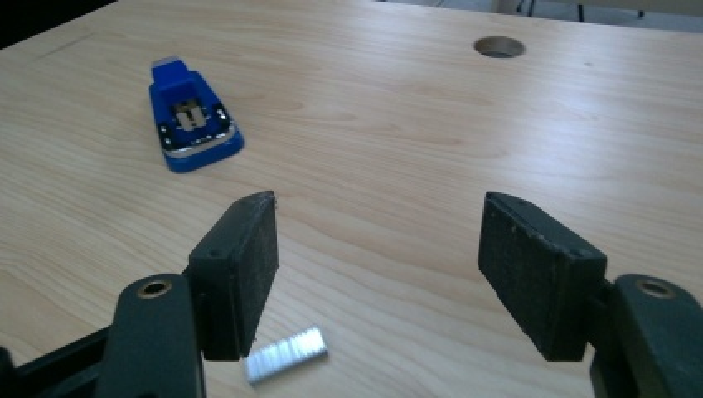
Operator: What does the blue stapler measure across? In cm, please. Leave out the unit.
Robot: 4.9
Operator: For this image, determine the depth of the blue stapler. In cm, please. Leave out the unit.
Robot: 26.4
